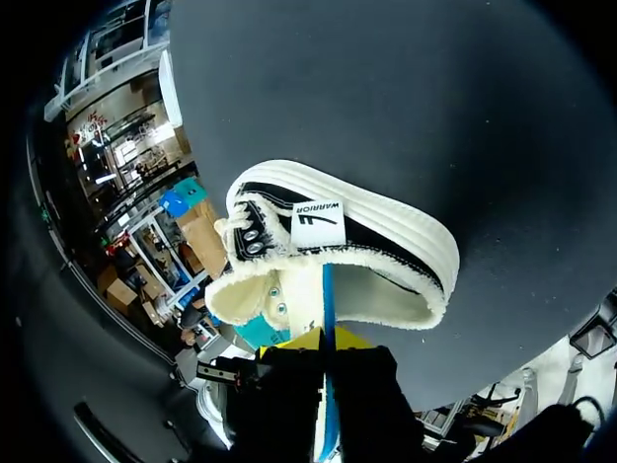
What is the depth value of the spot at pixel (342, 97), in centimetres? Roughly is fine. 12
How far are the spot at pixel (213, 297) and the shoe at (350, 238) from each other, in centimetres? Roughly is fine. 11
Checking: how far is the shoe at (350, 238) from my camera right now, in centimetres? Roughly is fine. 12
